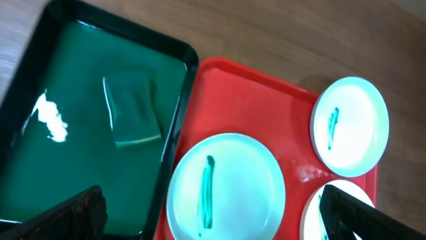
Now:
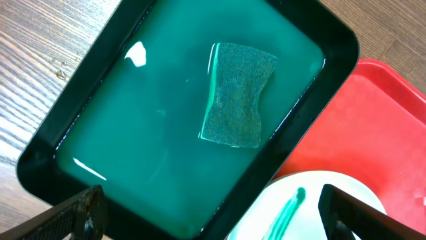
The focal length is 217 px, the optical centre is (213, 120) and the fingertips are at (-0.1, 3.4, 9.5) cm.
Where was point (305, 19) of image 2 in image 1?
[159, 44]
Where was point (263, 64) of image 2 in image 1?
[140, 78]
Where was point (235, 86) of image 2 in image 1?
[127, 98]
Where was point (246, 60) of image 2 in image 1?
[127, 79]
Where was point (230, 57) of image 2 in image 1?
[115, 81]
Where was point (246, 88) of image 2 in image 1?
[135, 97]
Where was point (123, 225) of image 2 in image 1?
out of view
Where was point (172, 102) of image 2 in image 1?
[85, 127]
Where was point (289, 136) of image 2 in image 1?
[178, 121]
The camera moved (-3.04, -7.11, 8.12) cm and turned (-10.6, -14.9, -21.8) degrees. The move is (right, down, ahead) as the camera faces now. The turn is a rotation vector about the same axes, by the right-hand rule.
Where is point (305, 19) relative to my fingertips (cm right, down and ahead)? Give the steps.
Match in image 1: (159, 44)
Lens distortion: small
With the camera's turn undone = (159, 44) rotated by (10.6, 14.9, 21.8) degrees = (255, -8)
Shift in x = 255 - 305 = -50 px
Pixels from centre = 255 - 213 = 42 px
Depth = (focal length * move right - pixels from centre * move ahead) / shift = (217 * (-3.04) - 42 * 8.12) / (-50) = (-659.68 - 341.04) / (-50) = -1000.72 / (-50) = 20.0 cm
Right of the camera ≈ 8.6 cm
Down from the camera ≈ -9.5 cm
Offset = (right, down, depth) - fingertips = (8.6, -9.5, 20.0) - (-0.1, 3.4, 9.5) = (8.7, -12.9, 10.5) cm
Between the fingers? no
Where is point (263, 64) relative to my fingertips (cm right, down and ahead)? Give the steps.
Match in image 1: (140, 78)
Lens distortion: small
With the camera's turn undone = (140, 78) rotated by (10.6, 14.9, 21.8) degrees = (224, 23)
Shift in y = 23 - 64 = -41 px
Pixels from centre = 23 - 120 = -97 px
Depth = (focal length * move down - pixels from centre * move ahead) / shift = (217 * (-7.11) - (-97) * 8.12) / (-41) = (-1542.87 - (-787.64)) / (-41) = -755.23 / (-41) = 18.4 cm
Right of the camera = (x - centre x) * depth / focal length = (263 - 213) * 18.4 / 217 = 4.2 cm
Down from the camera = (y - centre y) * depth / focal length = (64 - 120) * 18.4 / 217 = -4.7 cm
Offset = (right, down, depth) - fingertips = (4.2, -4.7, 18.4) - (-0.1, 3.4, 9.5) = (4.3, -8.1, 8.9) cm
Between the fingers? no
